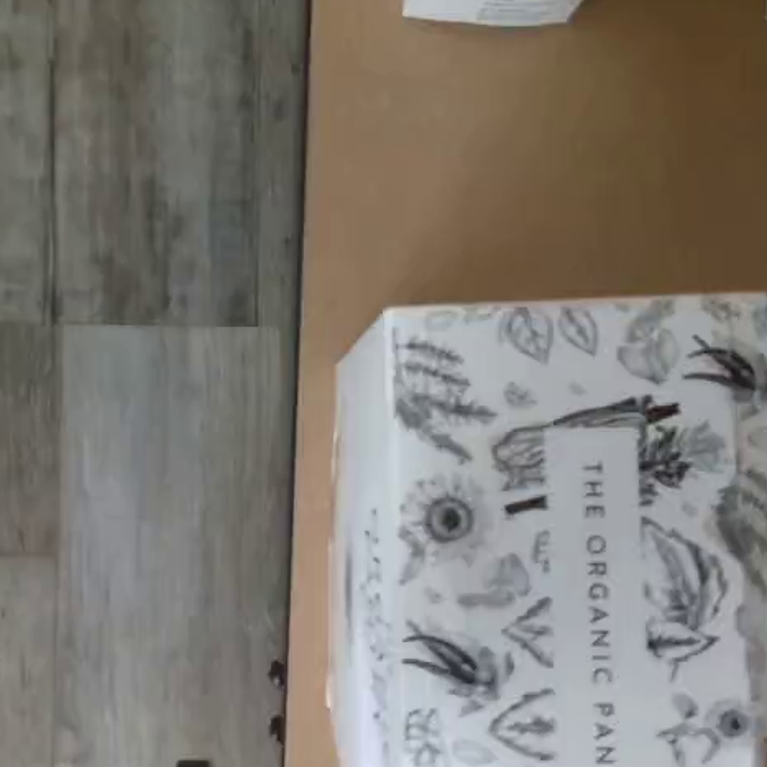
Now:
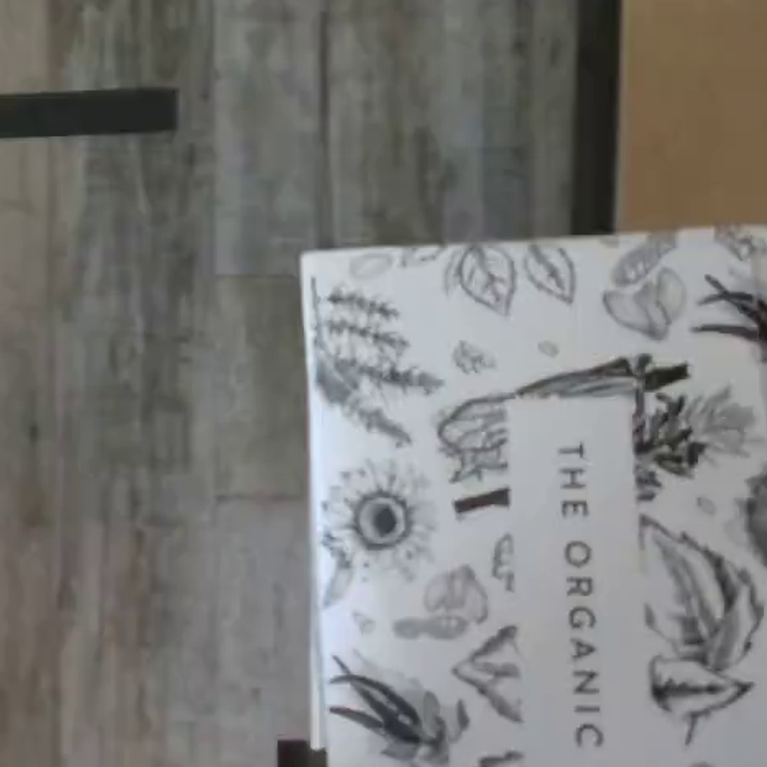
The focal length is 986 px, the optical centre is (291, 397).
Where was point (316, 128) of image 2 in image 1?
[42, 175]
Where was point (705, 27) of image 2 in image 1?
[380, 82]
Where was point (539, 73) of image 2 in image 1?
[265, 129]
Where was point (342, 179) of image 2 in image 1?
[68, 227]
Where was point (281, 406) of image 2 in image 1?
[0, 457]
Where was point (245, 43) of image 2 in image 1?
out of view
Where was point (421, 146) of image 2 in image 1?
[148, 197]
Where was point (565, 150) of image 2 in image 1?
[291, 205]
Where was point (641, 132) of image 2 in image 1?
[320, 182]
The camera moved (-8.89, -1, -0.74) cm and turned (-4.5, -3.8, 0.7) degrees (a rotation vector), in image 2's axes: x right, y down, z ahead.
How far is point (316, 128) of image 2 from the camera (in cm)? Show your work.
Same point in image 1: (42, 175)
Lens distortion: small
With the camera's turn undone = (42, 175) rotated by (4.5, 3.8, -0.7) degrees = (103, 99)
Disparity in x = 103 − 316 = -213 px
Pixels from centre = 103 − 291 = -188 px
Depth = (focal length × move right − pixels from centre × move ahead) / disparity = (986 × (-8.89) − (-188) × (-0.74)) / (-213) = (-8765.54 − 139.12) / (-213) = -8904.66 / (-213) = 41.8 cm
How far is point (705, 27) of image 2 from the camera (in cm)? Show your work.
Same point in image 1: (380, 82)
Lens distortion: small
With the camera's turn undone = (380, 82) rotated by (4.5, 3.8, -0.7) degrees = (446, -10)
Disparity in x = 446 − 705 = -259 px
Pixels from centre = 446 − 291 = 155 px
Depth = (focal length × move right − pixels from centre × move ahead) / disparity = (986 × (-8.89) − 155 × (-0.74)) / (-259) = (-8765.54 − (-114.7)) / (-259) = -8650.84 / (-259) = 33.4 cm
